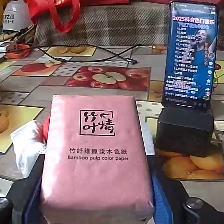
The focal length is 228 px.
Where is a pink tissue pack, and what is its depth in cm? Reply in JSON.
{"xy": [96, 157], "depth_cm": 10.1}
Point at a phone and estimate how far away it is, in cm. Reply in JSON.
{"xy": [191, 55], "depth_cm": 30.0}
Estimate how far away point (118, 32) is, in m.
0.75
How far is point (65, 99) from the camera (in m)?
0.12
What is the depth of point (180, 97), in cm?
31.6
